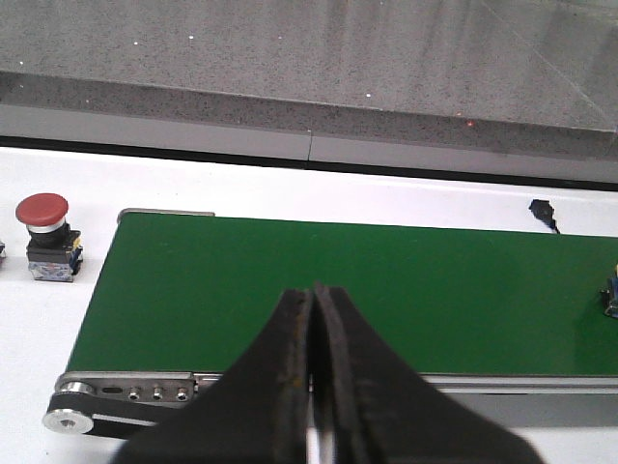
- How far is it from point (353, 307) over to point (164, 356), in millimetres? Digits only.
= 243
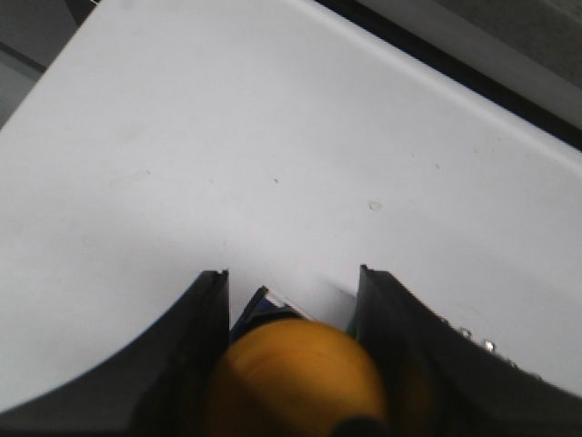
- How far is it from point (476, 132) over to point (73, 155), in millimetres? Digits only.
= 278
